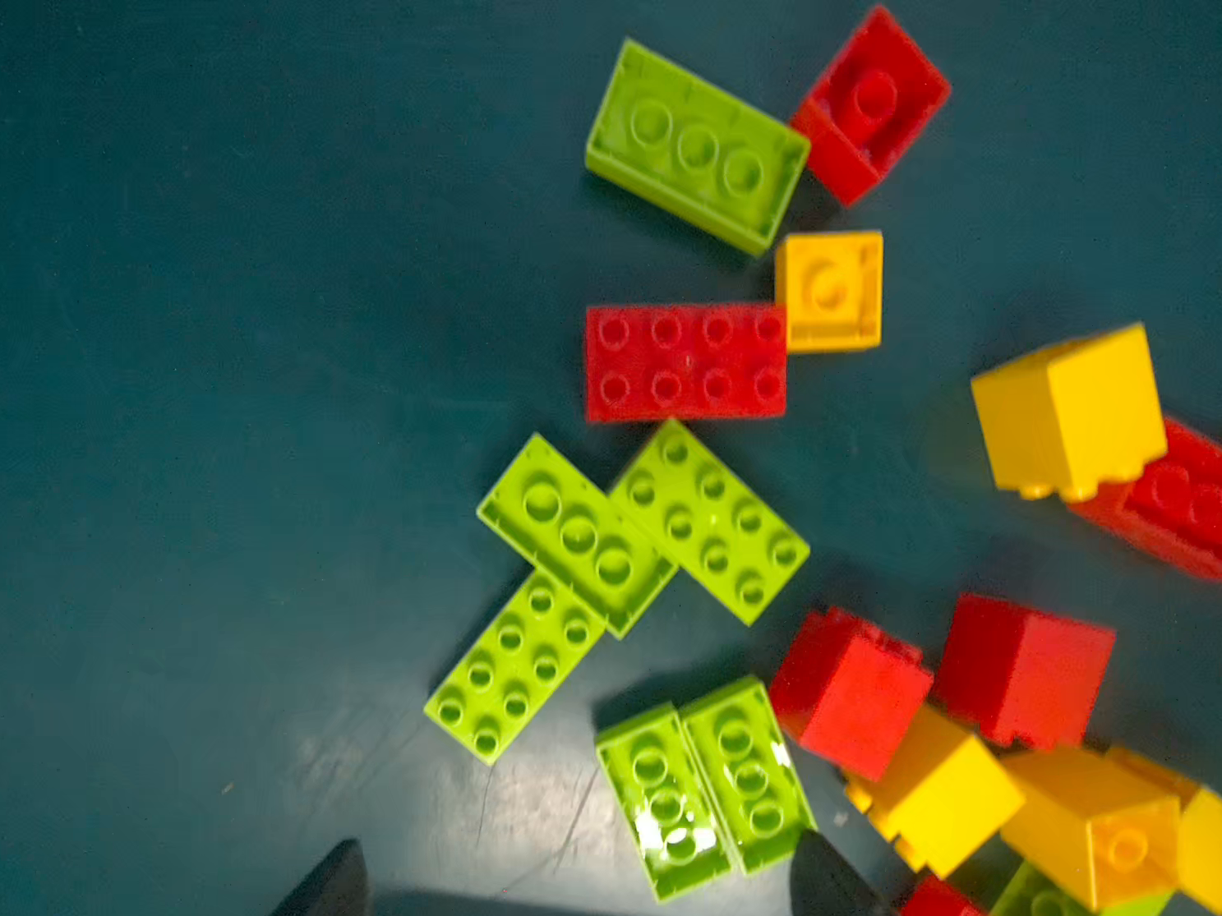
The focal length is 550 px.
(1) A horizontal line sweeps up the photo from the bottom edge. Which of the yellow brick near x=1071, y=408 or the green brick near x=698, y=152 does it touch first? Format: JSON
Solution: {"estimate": "the yellow brick"}
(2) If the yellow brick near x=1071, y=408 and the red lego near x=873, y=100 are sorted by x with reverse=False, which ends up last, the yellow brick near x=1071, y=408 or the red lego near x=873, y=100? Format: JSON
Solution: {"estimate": "the yellow brick"}
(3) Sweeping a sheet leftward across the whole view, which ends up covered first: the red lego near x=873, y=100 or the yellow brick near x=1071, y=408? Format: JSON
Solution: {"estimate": "the yellow brick"}
